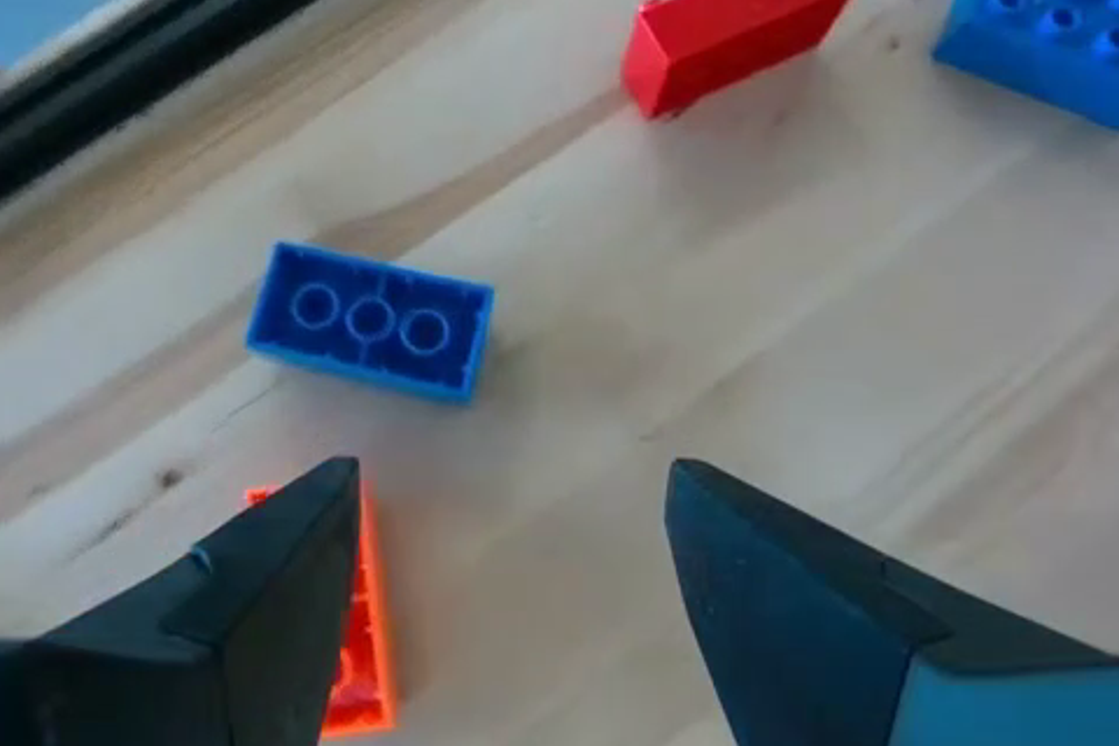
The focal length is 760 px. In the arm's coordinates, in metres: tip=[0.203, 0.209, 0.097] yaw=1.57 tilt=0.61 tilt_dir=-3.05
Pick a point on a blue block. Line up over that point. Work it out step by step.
Blue block: at (371, 325)
Spot straight below the gripper: (518, 529)
Gap right in the image: about -0.040 m
Gap up in the image: about 0.056 m
Image right, in the arm's axes = (cos(yaw), sin(yaw)) = (cos(1.57), sin(1.57)) = (0.001, 1.000)
Image up, in the arm's axes = (-sin(yaw), cos(yaw)) = (-1.000, 0.001)
Move = gap right * image right + gap up * image up = -0.040 * (0.001, 1.000) + 0.056 * (-1.000, 0.001) = (-0.056, -0.040) m
Goal = tip + move = (0.203, 0.209) + (-0.056, -0.040) = (0.147, 0.169) m
Distance to move = sqrt((-0.056)^2 + (-0.040)^2) = 0.069 m
Lined up already (within 0.02 m)? 0.069 >= 0.02, so no
